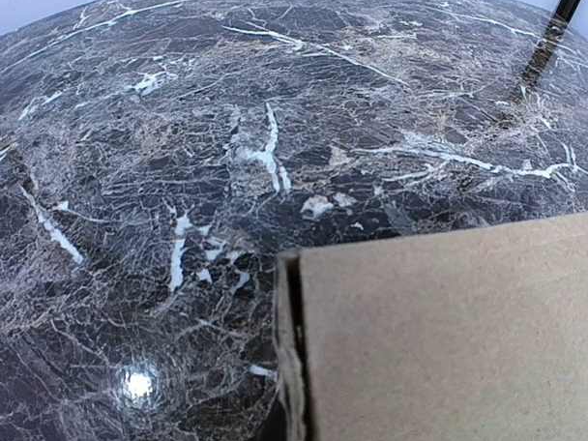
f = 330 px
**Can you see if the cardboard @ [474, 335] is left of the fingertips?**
no

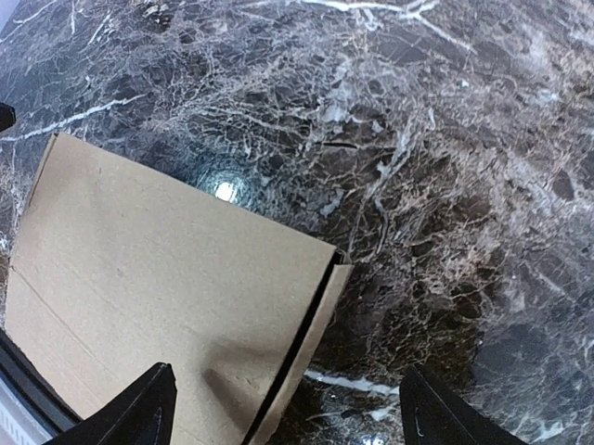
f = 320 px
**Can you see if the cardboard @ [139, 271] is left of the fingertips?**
yes

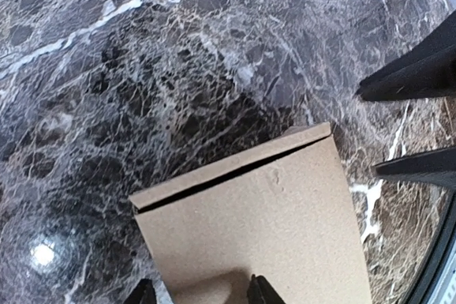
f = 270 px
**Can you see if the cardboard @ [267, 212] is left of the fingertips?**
no

